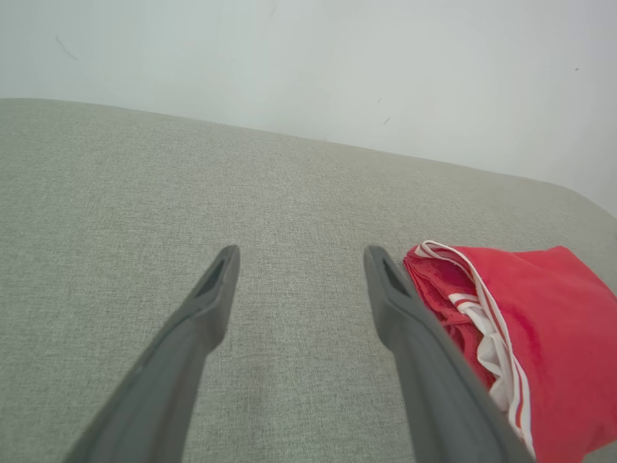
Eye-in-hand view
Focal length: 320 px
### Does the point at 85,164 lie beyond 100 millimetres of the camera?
yes

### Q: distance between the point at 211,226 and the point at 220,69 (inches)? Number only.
15

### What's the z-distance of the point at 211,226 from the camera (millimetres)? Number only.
246

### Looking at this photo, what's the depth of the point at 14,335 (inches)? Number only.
6

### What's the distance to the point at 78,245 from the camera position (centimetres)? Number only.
20

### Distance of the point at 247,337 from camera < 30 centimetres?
yes

